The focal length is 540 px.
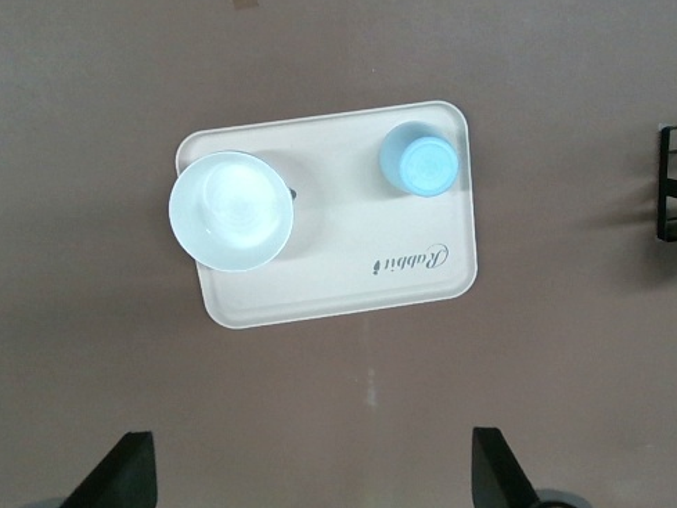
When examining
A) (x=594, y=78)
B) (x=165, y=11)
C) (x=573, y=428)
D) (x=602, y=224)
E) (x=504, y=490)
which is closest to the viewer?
(x=504, y=490)

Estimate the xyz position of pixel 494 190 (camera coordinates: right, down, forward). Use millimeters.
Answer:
(174, -71, 589)

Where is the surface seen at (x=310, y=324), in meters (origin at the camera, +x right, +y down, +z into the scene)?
(-0.031, 0.081, 0.623)

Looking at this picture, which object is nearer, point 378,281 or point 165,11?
point 165,11

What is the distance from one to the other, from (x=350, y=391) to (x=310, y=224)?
0.210m

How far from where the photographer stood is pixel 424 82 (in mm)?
554

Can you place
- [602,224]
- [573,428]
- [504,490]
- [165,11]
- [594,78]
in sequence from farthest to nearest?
[573,428]
[602,224]
[594,78]
[165,11]
[504,490]

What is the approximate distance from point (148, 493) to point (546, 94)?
550mm

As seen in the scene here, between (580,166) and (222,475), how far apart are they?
0.562 metres

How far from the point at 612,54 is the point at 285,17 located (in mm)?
346

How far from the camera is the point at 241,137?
0.558 meters

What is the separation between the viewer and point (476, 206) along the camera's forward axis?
0.594 m

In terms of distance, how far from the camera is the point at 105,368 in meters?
0.626

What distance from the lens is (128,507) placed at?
13.5 centimetres

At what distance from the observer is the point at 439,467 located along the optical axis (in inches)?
26.99

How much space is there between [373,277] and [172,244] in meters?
0.224

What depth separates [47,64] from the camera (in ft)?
1.746

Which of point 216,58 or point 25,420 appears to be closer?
point 216,58

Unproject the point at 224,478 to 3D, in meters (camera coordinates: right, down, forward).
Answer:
(-0.140, 0.278, 0.675)

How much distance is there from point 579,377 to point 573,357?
0.028 m

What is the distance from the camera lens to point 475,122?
0.568 m

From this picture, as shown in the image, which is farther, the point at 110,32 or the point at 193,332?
the point at 193,332

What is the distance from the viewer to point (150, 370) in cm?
62.9
